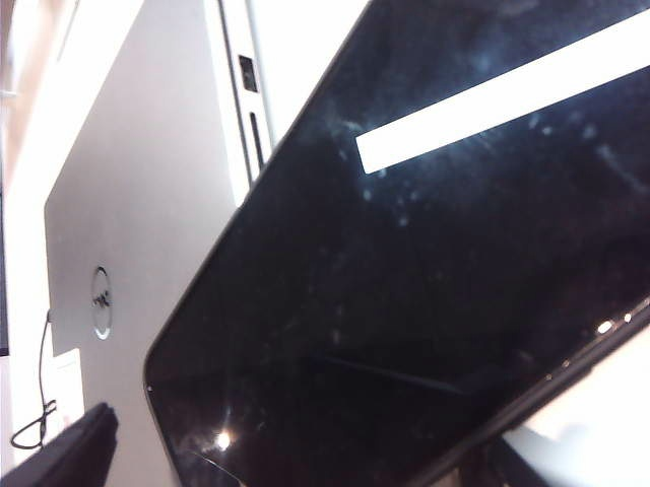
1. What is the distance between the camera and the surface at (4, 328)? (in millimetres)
About 777 millimetres from the camera.
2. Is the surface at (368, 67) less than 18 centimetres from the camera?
yep
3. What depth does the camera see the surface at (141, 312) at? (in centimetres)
The camera is 20.1 centimetres from the surface at (141, 312).
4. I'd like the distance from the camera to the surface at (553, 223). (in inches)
Looks like 2.8 inches.
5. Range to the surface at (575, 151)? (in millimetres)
The camera is 70 millimetres from the surface at (575, 151).
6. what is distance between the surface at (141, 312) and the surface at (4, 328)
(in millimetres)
Best guess: 749 millimetres.
